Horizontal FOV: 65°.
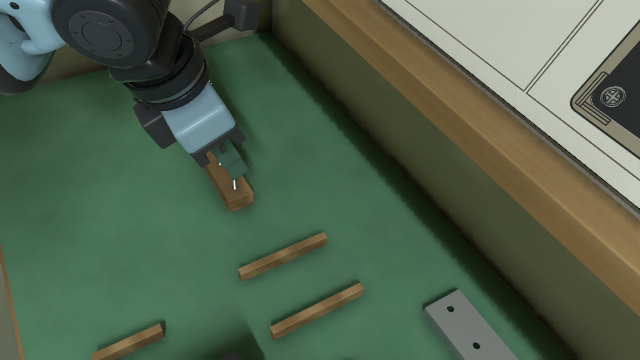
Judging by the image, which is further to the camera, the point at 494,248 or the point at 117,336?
the point at 494,248

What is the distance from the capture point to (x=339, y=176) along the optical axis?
2.000 feet

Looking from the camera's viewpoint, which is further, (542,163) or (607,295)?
(607,295)

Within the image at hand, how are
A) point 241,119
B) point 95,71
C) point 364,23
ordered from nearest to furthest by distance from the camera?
point 364,23 → point 241,119 → point 95,71

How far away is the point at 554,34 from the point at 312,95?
1.787 feet

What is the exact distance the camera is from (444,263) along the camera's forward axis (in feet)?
1.754

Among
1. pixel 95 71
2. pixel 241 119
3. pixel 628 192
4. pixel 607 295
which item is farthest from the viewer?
pixel 95 71

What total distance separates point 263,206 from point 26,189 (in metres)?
0.265

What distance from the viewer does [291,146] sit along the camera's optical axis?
639 millimetres

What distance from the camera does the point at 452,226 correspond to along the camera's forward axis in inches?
22.56

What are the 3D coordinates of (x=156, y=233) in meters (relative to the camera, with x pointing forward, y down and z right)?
(0.531, 0.057, -0.174)

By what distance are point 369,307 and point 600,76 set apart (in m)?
0.362

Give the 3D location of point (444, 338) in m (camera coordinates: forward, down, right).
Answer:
(0.471, 0.150, 0.118)

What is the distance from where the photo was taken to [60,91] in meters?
0.676

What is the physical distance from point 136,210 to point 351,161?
0.857ft

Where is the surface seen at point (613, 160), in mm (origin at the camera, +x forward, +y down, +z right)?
(166, -7, 98)

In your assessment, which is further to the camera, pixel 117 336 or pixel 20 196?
pixel 20 196

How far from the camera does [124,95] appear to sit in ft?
2.235

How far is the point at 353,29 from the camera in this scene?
9.41 inches

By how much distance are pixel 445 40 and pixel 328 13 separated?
0.068 m

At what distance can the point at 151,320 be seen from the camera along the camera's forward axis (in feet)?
1.524

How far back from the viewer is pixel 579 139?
0.174 m

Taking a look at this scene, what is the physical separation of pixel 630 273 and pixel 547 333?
0.379 meters
